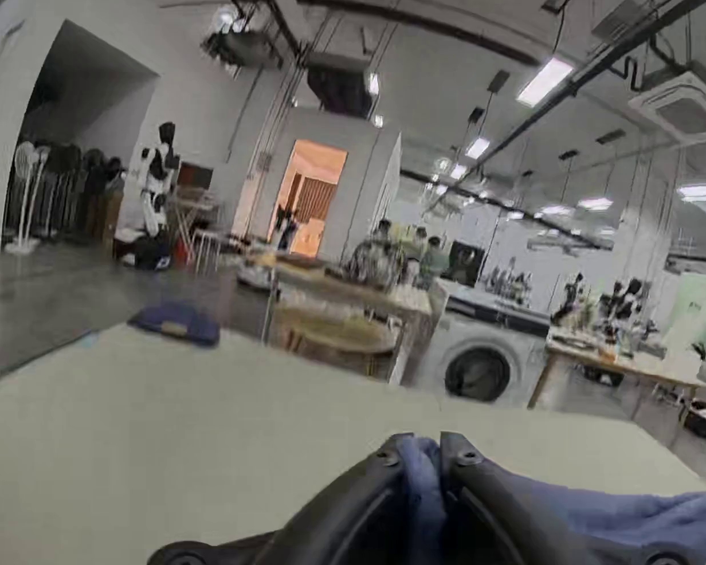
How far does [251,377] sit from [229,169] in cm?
581.2

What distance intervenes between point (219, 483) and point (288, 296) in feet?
5.846

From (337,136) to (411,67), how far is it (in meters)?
2.985

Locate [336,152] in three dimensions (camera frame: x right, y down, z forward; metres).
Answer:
(-0.413, -2.612, 6.298)

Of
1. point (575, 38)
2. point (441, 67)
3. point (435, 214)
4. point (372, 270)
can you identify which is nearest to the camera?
point (372, 270)

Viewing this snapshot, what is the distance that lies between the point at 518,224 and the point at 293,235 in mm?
6498

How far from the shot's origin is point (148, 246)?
10.064ft

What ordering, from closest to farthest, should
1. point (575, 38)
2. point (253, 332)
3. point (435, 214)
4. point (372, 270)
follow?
point (372, 270) → point (253, 332) → point (575, 38) → point (435, 214)

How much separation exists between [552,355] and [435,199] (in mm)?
7516

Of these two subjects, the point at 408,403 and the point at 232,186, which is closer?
the point at 408,403

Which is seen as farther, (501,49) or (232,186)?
(232,186)

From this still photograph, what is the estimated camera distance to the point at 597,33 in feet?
10.257

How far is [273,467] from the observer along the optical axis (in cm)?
54.4

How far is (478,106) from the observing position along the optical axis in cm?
768.8

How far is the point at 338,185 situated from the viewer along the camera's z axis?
6.334 meters

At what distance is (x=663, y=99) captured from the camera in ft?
6.122

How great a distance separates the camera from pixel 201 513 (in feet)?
1.279

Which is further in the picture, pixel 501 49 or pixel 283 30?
pixel 283 30

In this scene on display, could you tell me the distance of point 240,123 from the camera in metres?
5.613

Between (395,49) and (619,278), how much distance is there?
7.204 meters

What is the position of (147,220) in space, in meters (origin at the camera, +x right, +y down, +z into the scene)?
(-2.269, -0.670, 3.146)

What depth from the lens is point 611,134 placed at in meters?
5.769

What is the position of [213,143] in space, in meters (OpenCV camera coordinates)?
(-2.672, -2.525, 5.466)
